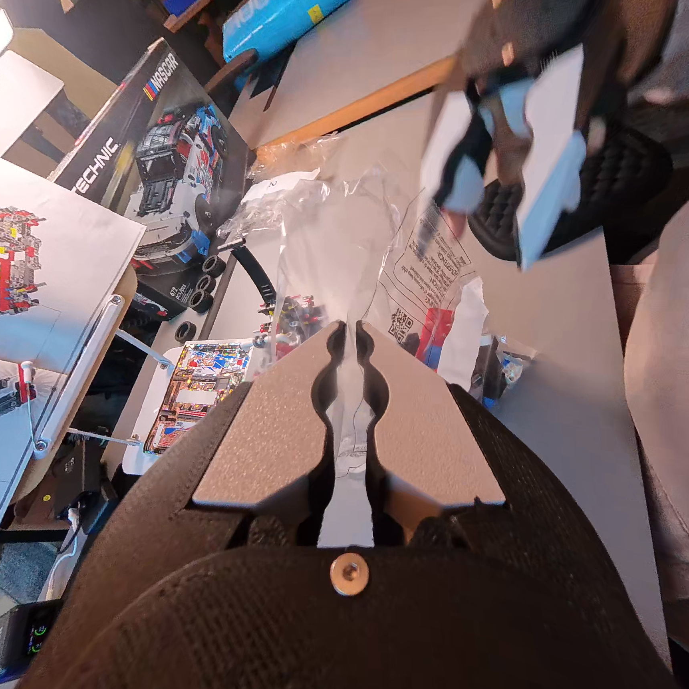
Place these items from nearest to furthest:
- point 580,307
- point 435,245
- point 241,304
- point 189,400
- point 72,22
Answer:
point 435,245 < point 580,307 < point 189,400 < point 241,304 < point 72,22

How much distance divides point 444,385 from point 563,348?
0.27 m

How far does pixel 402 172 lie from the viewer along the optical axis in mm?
522

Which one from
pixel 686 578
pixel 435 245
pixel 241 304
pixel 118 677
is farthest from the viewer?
pixel 241 304

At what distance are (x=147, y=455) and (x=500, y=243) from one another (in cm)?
59.2

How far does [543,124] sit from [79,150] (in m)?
0.63

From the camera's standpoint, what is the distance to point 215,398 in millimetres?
506

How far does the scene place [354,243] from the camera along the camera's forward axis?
0.16 meters

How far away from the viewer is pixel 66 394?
384mm

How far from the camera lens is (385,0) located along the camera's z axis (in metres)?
0.76

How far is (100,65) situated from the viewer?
99.8cm

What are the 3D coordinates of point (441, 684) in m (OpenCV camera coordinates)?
(0.012, 0.042, 0.038)

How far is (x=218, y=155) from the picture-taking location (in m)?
0.68

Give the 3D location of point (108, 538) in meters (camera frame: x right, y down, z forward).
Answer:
(-0.042, 0.035, 0.058)

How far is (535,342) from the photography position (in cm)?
31.2

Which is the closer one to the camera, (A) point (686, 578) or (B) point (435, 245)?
(B) point (435, 245)

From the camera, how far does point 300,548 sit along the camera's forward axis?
0.173 feet

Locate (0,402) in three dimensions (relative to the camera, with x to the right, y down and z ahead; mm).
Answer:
(-364, 62, 349)

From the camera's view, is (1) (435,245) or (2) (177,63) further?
(2) (177,63)

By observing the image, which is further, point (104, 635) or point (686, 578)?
point (686, 578)

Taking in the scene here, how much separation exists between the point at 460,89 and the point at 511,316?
0.21m

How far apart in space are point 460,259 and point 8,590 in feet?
8.79

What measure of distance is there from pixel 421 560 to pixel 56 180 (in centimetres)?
67.9
